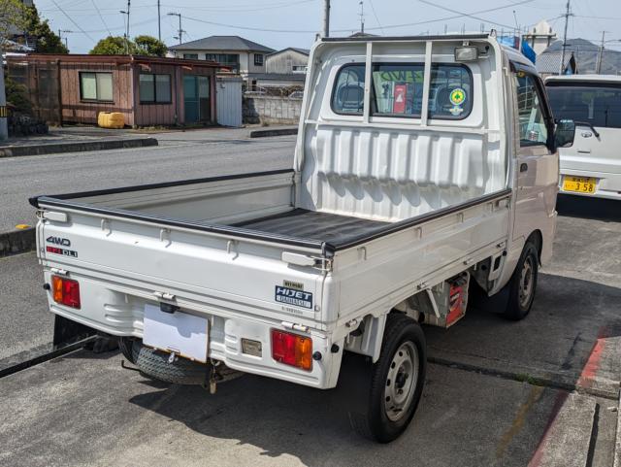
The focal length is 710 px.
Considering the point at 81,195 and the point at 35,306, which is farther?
the point at 35,306

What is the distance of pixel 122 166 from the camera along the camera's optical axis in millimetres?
16391

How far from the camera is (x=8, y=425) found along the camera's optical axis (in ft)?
13.8

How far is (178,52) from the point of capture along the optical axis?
74875 millimetres

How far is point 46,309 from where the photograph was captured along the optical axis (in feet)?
20.2

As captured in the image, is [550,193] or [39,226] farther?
[550,193]

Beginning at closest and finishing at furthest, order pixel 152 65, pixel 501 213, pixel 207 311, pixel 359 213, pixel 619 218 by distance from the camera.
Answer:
pixel 207 311 → pixel 501 213 → pixel 359 213 → pixel 619 218 → pixel 152 65

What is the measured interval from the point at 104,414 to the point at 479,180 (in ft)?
11.1

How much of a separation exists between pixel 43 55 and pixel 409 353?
29722 mm

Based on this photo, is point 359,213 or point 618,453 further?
point 359,213

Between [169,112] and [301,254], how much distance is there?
2819 centimetres

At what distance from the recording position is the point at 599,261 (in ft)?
29.0

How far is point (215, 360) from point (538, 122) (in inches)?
154

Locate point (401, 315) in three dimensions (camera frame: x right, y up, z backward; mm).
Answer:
(522, -469, -4086)

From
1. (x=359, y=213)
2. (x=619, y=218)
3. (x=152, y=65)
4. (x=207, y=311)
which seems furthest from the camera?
(x=152, y=65)

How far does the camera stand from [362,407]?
12.5 ft

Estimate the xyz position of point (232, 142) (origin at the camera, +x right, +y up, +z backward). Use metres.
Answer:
(-2.71, 3.16, -24.66)

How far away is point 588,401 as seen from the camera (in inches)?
189

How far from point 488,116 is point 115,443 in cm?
371

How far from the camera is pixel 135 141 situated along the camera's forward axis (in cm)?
2217

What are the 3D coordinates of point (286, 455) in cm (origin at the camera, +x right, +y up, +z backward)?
(-13, -124, -398)

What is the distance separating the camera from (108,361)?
17.1 ft

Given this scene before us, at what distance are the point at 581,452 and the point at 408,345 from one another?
117 cm
